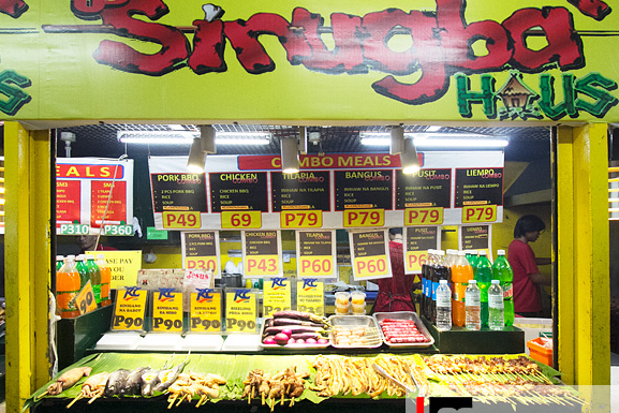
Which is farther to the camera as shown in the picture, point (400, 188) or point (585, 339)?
point (400, 188)

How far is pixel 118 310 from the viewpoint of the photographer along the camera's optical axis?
124 inches

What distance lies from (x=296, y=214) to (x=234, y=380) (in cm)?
241

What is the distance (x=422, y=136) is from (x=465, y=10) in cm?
362

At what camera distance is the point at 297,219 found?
15.1 feet

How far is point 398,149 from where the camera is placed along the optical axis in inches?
118

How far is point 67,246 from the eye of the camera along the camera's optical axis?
7.78 metres

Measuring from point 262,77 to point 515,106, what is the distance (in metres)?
1.55

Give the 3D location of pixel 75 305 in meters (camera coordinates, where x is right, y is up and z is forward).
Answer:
(-1.71, -0.72, 2.73)

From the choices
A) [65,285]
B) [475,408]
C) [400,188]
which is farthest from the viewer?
[400,188]

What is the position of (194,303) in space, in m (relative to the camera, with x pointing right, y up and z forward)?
(-0.98, -0.82, 3.19)

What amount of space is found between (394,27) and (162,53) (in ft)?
4.68

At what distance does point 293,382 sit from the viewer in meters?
2.35

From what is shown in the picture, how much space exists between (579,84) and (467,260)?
1.39 metres

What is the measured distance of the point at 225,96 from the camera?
2.28 m

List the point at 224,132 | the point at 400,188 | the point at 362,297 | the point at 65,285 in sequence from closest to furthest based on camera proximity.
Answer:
the point at 65,285
the point at 362,297
the point at 400,188
the point at 224,132

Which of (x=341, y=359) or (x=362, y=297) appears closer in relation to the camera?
(x=341, y=359)

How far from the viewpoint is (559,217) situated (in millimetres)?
2444

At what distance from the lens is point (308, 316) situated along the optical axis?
3194 millimetres

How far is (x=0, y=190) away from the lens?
292 centimetres

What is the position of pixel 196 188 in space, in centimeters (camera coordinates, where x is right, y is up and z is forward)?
(-141, 23, 467)

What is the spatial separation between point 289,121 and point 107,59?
115cm

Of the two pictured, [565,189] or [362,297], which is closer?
[565,189]
